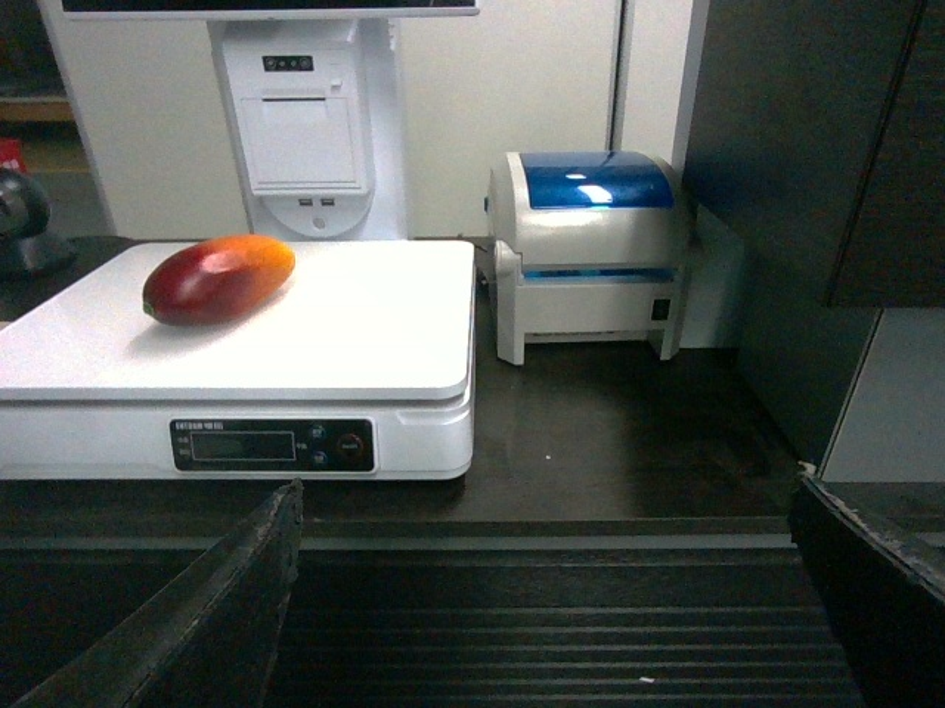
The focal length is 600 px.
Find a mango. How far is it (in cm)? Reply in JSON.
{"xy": [219, 279], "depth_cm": 41.6}
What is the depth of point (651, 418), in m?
0.495
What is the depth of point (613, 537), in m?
0.405
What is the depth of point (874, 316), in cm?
34.2
